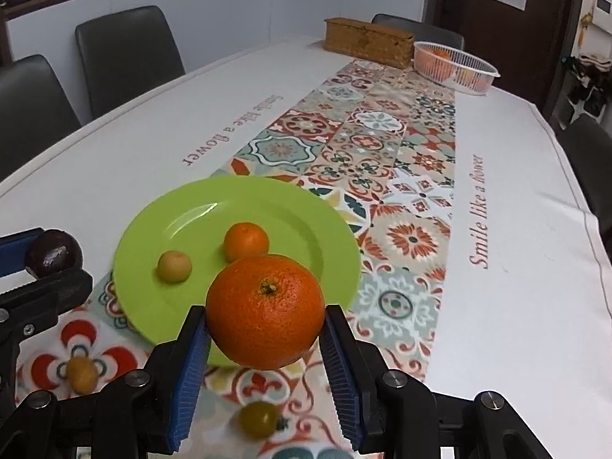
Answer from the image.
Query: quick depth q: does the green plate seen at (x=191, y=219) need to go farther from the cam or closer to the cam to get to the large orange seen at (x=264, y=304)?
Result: closer
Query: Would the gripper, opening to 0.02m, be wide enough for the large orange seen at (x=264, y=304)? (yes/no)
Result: no
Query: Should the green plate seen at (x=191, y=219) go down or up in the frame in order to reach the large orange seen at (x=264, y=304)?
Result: down
